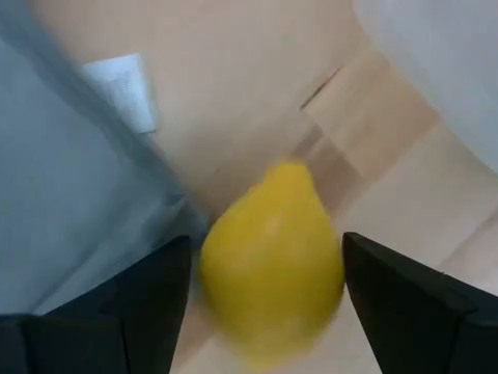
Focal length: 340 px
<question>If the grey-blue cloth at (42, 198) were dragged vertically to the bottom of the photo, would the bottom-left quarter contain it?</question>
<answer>Yes.</answer>
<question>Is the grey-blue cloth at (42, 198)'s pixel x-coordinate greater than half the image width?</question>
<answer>No.</answer>
